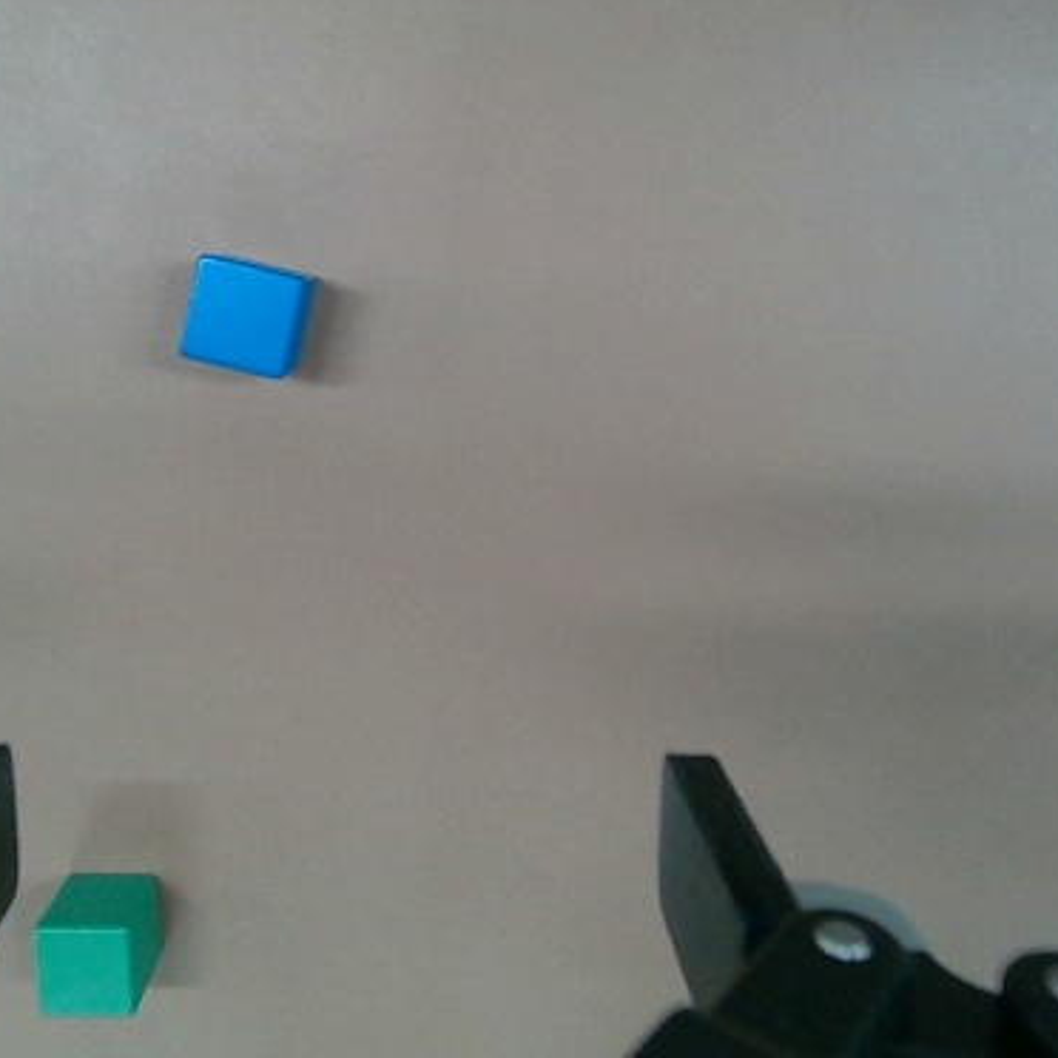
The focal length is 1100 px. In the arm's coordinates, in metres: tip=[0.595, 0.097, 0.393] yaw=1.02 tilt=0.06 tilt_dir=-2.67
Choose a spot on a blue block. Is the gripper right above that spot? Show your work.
Blue block: pixel (248, 311)
Spot straight below the gripper: (437, 431)
Offset right in the image ~ -0.085 m
Offset up in the image ~ 0.063 m
Image right, in the arm's axes = (cos(yaw), sin(yaw)) = (cos(1.02), sin(1.02)) = (0.523, 0.852)
Image up, in the arm's axes = (-sin(yaw), cos(yaw)) = (-0.852, 0.523)
Move = offset right * image right + offset up * image up = -0.085 * (0.523, 0.852) + 0.063 * (-0.852, 0.523) = (-0.098, -0.039) m
Goal = tip + move = (0.595, 0.097) + (-0.098, -0.039) = (0.497, 0.058) m
Distance to move = sqrt((-0.098)**2 + (-0.039)**2) = 0.105 m
Lined up (within 0.02 m)? 0.105 >= 0.02, so no
